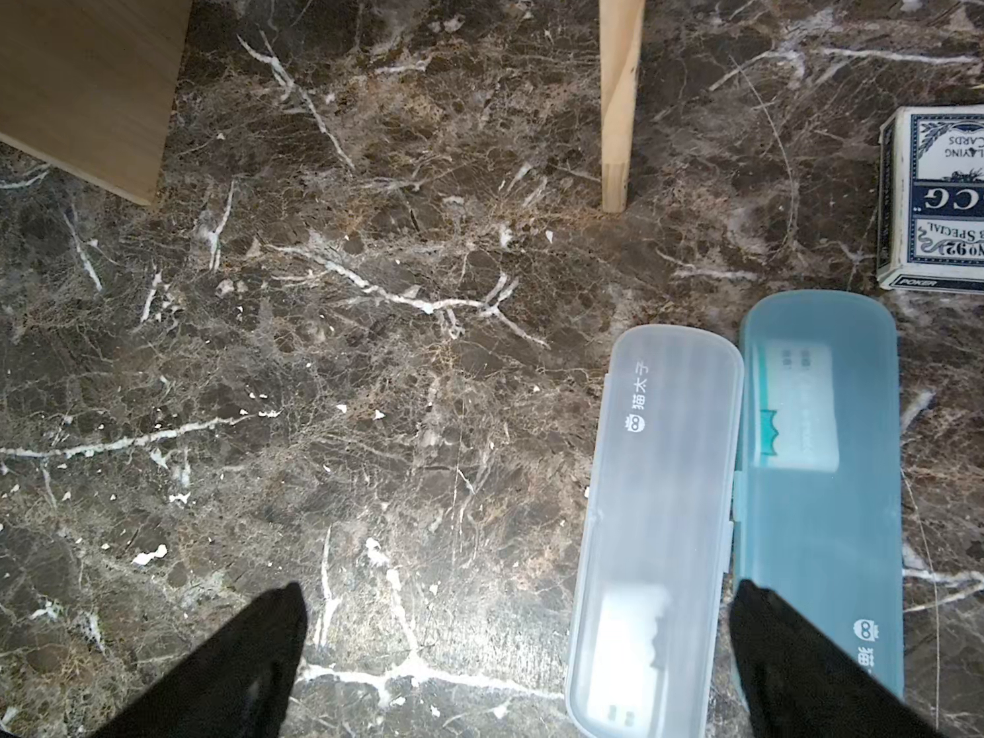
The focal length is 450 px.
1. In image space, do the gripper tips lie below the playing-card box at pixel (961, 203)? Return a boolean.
True.
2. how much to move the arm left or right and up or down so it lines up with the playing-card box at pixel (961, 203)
Right by 9.4 inches, up by 1.9 inches.
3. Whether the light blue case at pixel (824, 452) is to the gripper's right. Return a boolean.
True
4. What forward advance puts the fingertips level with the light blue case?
5.1 inches.
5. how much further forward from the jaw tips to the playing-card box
7.3 inches.
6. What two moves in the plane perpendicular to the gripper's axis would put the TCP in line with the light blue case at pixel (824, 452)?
Right by 6.5 inches, down by 2.5 inches.
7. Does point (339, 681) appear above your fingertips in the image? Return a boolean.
False.
